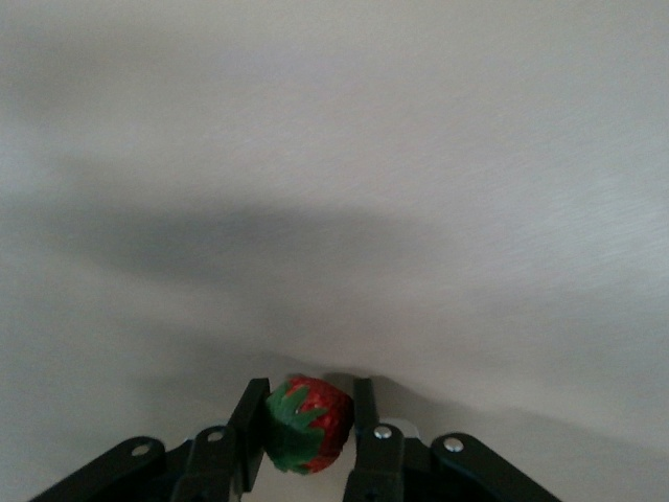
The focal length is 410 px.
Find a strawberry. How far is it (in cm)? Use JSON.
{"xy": [304, 423], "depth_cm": 12.8}
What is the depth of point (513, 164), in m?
0.139
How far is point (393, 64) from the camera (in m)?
0.145
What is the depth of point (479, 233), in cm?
14.3
